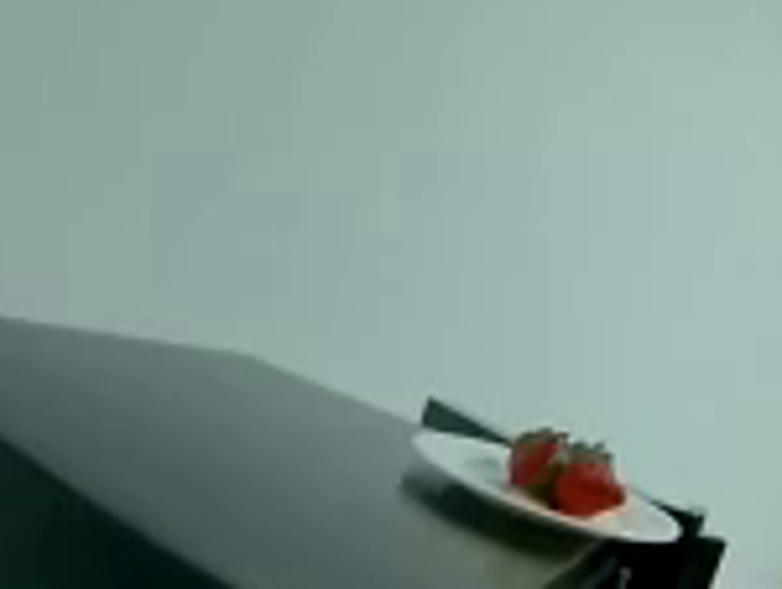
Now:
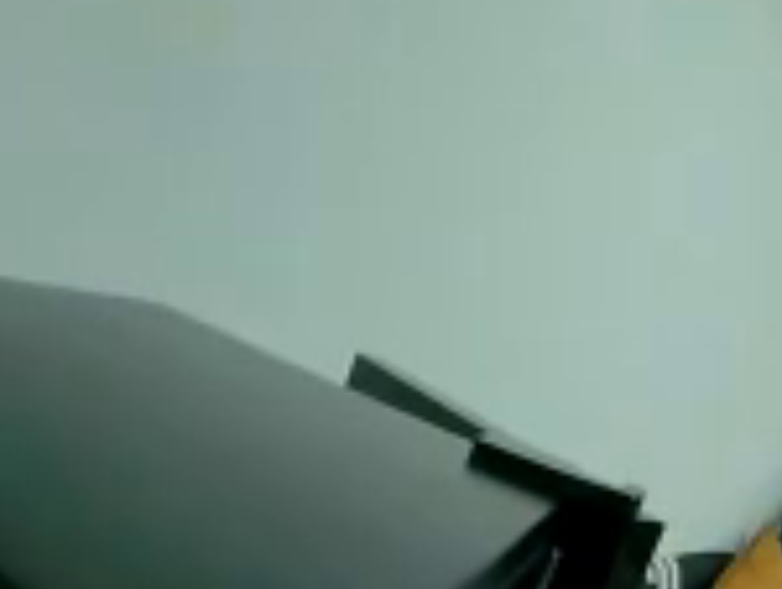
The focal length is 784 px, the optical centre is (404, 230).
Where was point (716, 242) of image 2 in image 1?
[771, 279]
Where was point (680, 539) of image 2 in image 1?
[747, 571]
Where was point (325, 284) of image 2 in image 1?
[400, 328]
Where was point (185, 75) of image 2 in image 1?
[255, 142]
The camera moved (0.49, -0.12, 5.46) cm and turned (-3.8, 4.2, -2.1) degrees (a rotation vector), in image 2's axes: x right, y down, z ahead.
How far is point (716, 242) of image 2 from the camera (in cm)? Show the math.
Match in image 1: (771, 279)
Lens distortion: too large to triangulate
Depth by eye ≈ 163.4 cm
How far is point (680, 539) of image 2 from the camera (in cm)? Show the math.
Match in image 1: (747, 571)
Lens distortion: too large to triangulate
Depth by eye ≈ 184.5 cm
